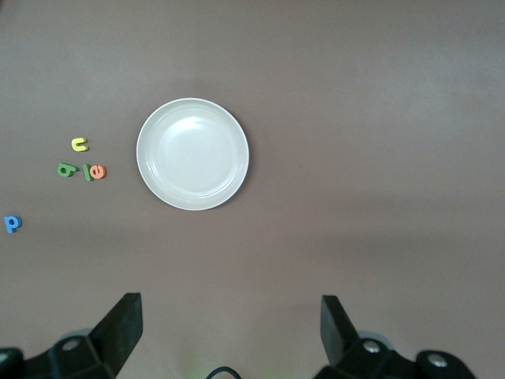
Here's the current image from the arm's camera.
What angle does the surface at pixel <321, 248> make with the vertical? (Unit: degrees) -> 90
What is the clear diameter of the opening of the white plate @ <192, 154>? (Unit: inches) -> 7.4
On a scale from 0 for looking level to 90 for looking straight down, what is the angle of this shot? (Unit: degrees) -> 79
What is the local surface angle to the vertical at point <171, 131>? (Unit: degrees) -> 88
